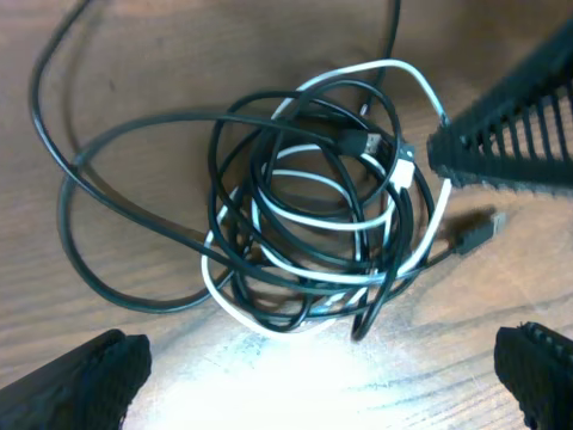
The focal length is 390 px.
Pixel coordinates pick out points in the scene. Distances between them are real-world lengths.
How far is it from pixel x=247, y=118 over to pixel x=494, y=200?
Answer: 16.4 cm
Say the depth of pixel x=410, y=209.
Answer: 22.7 cm
Need to know how much deeper pixel x=1, y=103 is than pixel x=553, y=381.
Answer: 15.9 cm
What distance is pixel x=247, y=118 from the camera at?
Answer: 22.3 cm
